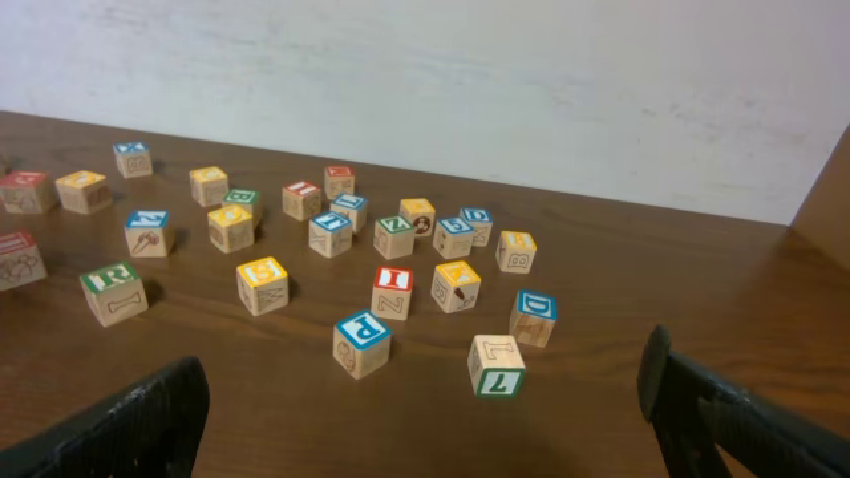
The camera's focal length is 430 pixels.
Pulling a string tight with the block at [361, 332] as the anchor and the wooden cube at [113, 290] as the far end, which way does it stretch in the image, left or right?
Left

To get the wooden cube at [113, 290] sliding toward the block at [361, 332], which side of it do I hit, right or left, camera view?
Left

